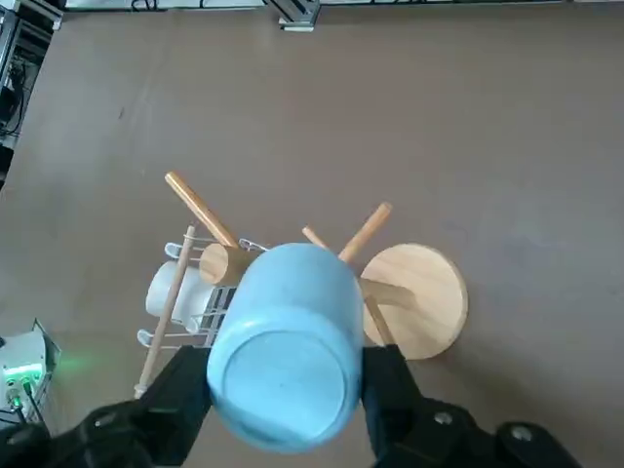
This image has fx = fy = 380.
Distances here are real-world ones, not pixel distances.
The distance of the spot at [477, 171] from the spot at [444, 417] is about 443 mm.
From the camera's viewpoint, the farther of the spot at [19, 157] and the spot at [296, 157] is the spot at [19, 157].
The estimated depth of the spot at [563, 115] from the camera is 437 mm.
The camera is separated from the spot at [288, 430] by 121 mm.
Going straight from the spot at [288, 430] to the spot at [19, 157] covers 1695 mm.
